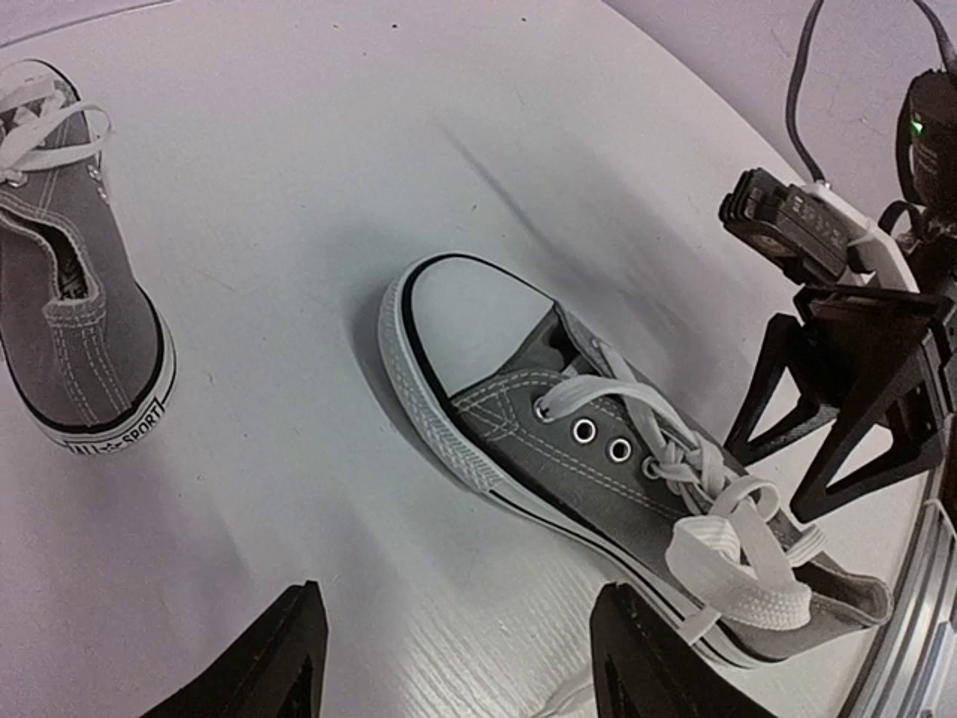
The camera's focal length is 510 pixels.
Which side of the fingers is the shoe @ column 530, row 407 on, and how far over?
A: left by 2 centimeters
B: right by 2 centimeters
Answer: B
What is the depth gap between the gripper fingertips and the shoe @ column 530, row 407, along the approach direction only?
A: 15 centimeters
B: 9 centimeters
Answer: B
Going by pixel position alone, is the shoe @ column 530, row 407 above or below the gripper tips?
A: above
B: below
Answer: A
